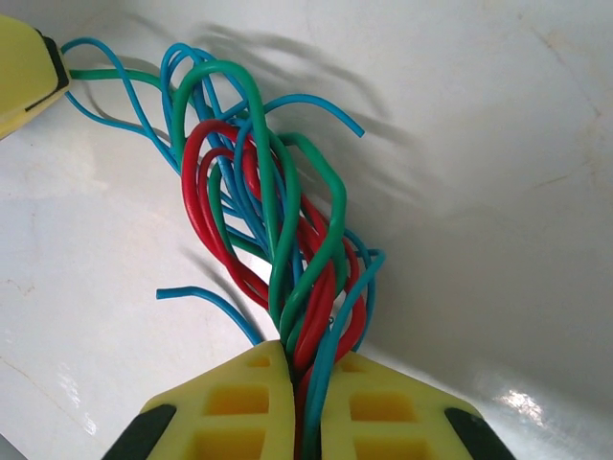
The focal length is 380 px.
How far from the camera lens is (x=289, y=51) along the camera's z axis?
10.0 cm

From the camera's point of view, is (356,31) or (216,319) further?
(216,319)

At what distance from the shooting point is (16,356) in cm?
19.3

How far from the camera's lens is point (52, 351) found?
0.178 m

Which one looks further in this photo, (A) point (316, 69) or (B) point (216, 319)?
(B) point (216, 319)

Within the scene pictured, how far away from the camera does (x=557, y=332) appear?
86 millimetres

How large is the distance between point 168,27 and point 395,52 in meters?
0.072

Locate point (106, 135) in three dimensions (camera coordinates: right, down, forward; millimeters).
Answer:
(-72, -34, 136)

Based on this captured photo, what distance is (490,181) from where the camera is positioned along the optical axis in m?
0.086

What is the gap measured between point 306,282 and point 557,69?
0.068m

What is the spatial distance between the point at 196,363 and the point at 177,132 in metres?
0.084

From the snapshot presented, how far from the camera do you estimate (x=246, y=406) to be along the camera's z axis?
72 millimetres

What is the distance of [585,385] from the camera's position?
0.085 meters

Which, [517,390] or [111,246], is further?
[111,246]

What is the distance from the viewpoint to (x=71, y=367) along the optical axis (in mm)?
174

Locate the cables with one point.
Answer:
(305,307)

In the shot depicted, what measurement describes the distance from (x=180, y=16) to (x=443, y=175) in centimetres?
9.1

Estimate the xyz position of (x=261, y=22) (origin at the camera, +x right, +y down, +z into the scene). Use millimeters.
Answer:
(-12, -57, 102)
